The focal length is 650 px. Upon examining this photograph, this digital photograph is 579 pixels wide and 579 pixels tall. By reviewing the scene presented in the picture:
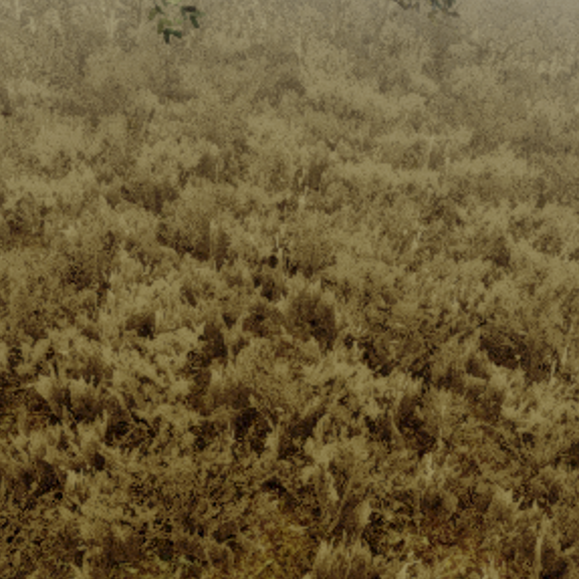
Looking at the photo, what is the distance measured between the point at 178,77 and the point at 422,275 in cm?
483

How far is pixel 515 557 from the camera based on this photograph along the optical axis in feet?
11.4

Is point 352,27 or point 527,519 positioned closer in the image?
point 527,519

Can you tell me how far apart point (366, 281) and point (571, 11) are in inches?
439

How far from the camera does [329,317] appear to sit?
4.99m

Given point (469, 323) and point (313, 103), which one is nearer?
point (469, 323)

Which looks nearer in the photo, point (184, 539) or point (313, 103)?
point (184, 539)

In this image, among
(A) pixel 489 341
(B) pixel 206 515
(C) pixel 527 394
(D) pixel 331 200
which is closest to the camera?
(B) pixel 206 515

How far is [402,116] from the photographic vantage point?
26.3 feet

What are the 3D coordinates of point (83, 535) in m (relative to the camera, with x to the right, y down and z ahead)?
(-0.95, 1.16, 3.13)

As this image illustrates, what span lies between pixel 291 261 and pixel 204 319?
42.5 inches

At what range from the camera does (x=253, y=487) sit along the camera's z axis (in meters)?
3.50

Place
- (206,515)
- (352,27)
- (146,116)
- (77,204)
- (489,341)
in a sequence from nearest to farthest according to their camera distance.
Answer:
(206,515) < (489,341) < (77,204) < (146,116) < (352,27)

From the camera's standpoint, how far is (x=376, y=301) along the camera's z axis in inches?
187

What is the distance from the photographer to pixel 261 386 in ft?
13.2

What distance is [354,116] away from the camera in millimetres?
8198

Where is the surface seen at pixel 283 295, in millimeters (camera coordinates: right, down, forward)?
(-24, 53, 5130)

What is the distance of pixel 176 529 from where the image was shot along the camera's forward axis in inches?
134

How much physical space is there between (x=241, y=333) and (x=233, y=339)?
0.50 ft

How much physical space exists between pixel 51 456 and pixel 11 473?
0.25 m

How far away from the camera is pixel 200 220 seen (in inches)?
222

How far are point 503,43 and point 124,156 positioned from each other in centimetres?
655

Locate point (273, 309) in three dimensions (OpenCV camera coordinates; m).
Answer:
(-0.10, 0.16, 5.03)
